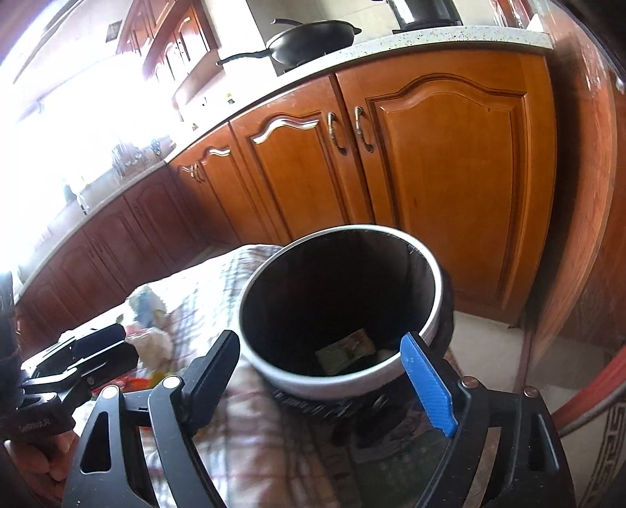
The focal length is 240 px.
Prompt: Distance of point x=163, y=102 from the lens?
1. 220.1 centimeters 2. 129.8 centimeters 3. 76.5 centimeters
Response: 2. 129.8 centimeters

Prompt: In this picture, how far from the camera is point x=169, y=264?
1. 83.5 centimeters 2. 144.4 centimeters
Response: 2. 144.4 centimeters

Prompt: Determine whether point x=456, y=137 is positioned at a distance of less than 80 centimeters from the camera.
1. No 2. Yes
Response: 2. Yes

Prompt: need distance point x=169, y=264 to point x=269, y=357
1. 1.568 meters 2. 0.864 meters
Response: 1. 1.568 meters

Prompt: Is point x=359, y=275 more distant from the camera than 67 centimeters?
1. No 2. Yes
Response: 1. No

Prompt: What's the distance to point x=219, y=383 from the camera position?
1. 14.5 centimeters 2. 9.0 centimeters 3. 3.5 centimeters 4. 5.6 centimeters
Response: 2. 9.0 centimeters

